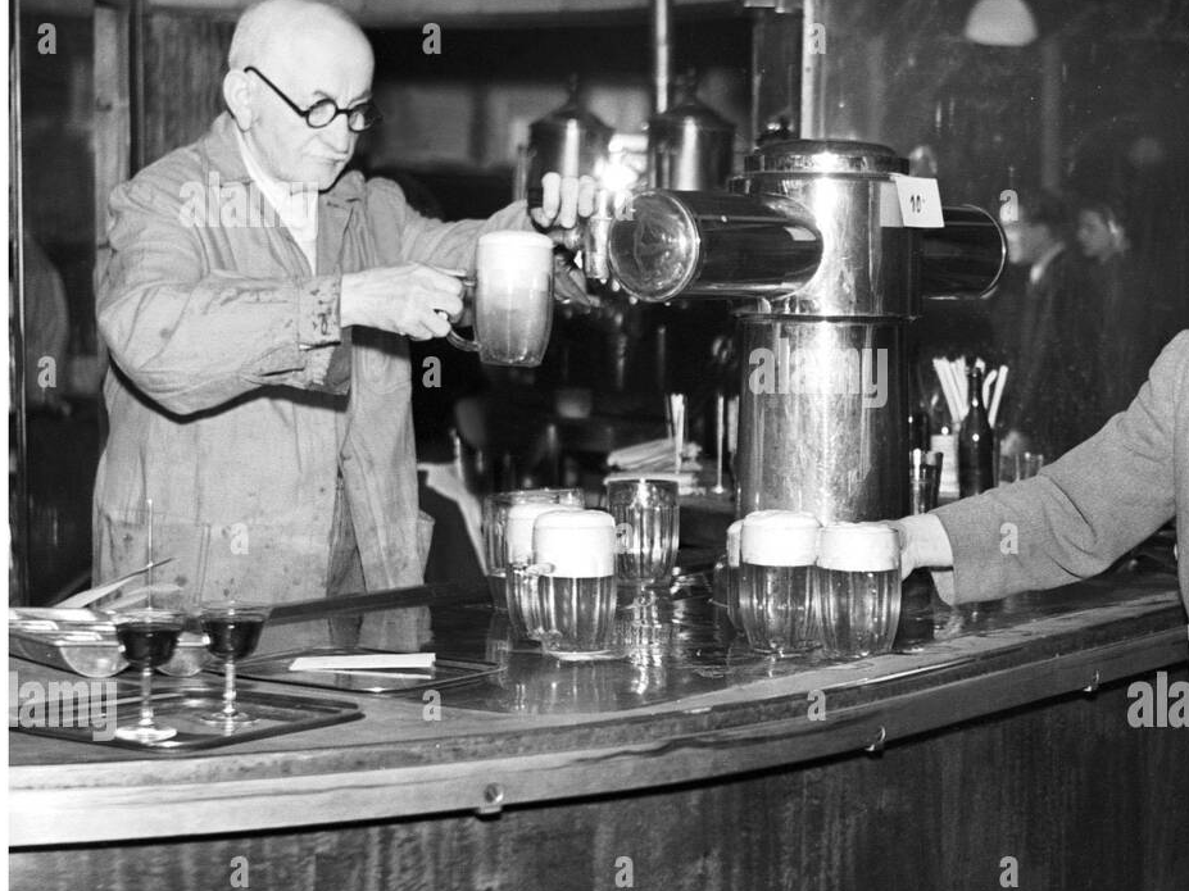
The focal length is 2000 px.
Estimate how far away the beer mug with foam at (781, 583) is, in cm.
275.2
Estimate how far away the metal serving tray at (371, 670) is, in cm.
258.6
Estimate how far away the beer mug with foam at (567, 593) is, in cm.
267.8
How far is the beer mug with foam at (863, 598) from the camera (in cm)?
276.2
